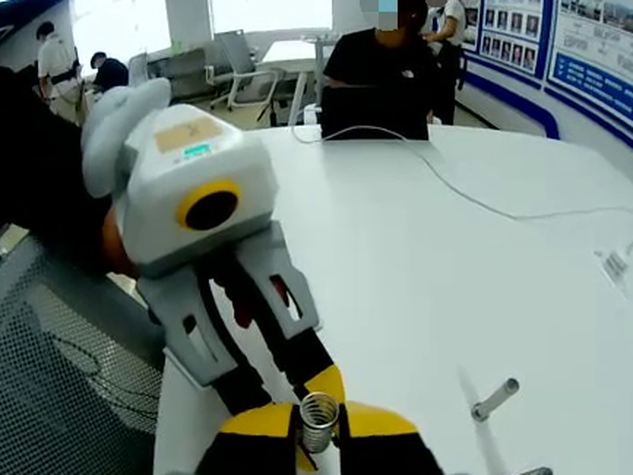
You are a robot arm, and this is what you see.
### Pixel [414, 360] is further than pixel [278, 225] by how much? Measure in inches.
2.8

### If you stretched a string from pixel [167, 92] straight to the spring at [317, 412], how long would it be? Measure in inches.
6.2

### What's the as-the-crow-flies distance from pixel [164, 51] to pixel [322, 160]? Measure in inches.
176.8

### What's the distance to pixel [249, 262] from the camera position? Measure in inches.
6.3

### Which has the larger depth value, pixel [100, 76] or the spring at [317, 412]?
pixel [100, 76]

